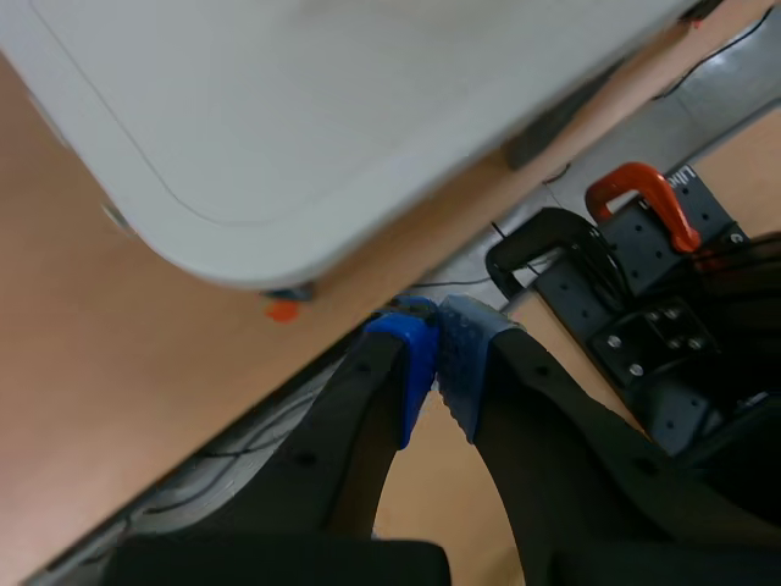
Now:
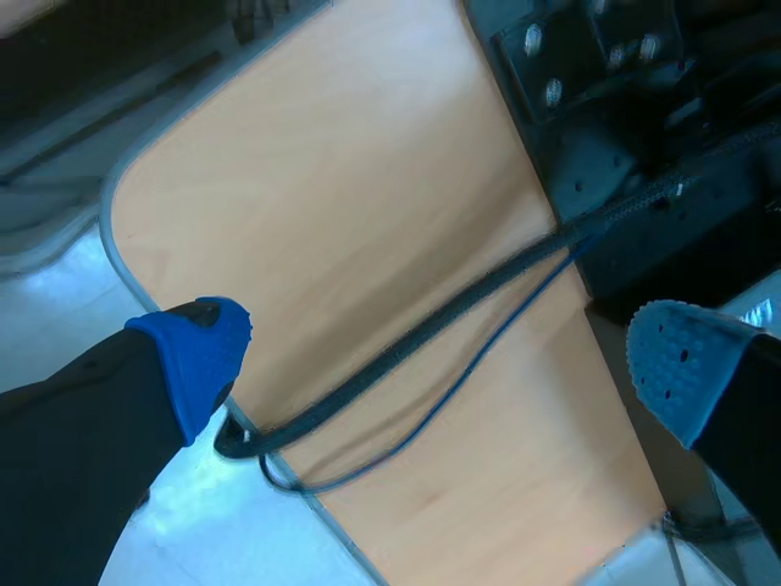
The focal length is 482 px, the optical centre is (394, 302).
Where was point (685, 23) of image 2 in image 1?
[714, 333]
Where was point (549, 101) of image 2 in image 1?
[635, 374]
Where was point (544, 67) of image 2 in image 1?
[626, 356]
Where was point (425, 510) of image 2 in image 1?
out of view
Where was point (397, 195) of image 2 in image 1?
hidden
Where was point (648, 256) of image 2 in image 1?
[744, 471]
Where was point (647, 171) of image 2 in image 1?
[720, 407]
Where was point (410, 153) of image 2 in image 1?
hidden
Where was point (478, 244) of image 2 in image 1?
hidden
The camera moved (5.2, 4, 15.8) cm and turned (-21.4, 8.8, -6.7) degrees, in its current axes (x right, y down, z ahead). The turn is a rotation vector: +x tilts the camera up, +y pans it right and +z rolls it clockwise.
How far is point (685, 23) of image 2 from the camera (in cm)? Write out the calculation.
Match in image 1: (714, 333)
Lens distortion: small
Without the rotation = (714, 333) rotated by (21.4, -8.8, 6.7) degrees = (629, 185)
Parallax in y = 185 - 23 = 162 px
Pixels from centre = 185 - 302 = -117 px
Depth = (focal length * move down - pixels from centre * move ahead) / parallax = (482 * 4 - (-117) * 15.8) / 162 = (1928 - (-1848.6)) / 162 = 3776.6 / 162 = 23.3 cm
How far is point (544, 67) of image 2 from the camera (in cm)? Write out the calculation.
Match in image 1: (626, 356)
Lens distortion: small
Without the rotation = (626, 356) rotated by (21.4, -8.8, 6.7) degrees = (546, 197)
Parallax in y = 197 - 67 = 130 px
Pixels from centre = 197 - 302 = -105 px
Depth = (focal length * move down - pixels from centre * move ahead) / parallax = (482 * 4 - (-105) * 15.8) / 130 = (1928 - (-1659)) / 130 = 3587 / 130 = 27.6 cm
